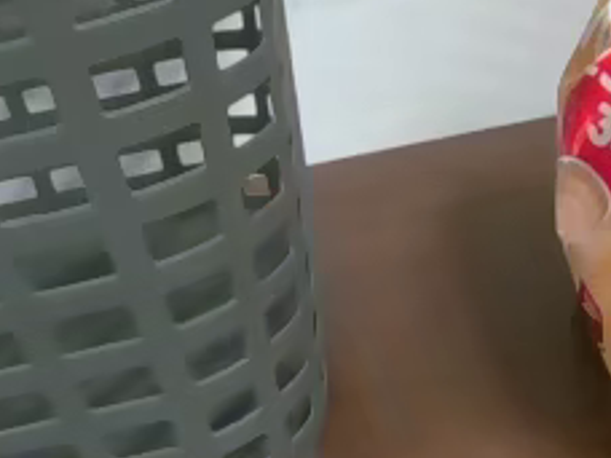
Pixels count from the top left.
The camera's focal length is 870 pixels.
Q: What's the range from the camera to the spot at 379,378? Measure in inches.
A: 15.5 inches.
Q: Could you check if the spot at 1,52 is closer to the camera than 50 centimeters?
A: Yes.
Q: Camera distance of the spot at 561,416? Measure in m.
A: 0.347 meters.
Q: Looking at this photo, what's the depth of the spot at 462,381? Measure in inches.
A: 14.9 inches.
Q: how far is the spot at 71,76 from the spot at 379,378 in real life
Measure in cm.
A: 22.7 centimeters.
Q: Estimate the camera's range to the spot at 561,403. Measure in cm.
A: 35.4 centimeters.
